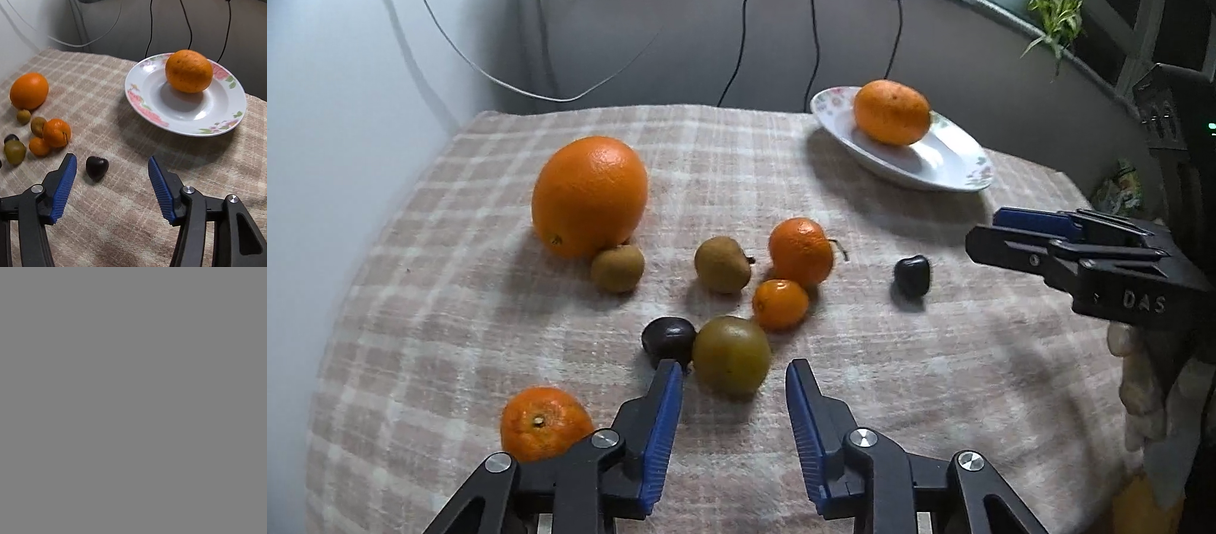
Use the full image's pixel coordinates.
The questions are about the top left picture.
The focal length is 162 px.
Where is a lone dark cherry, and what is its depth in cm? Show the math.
Location: (97, 167)
Opposite edges: (85, 165), (106, 172)
Span in pixels = √((106 − 85)² + (172 − 165)²) = 22 px
Real span ≈ 2.3 cm
Distance = focal length × real span ÷ span in pixels = 162 × 2.3 ÷ 22 = 16.9 cm
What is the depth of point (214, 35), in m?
0.283
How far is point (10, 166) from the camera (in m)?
0.191
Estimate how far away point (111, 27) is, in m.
0.450
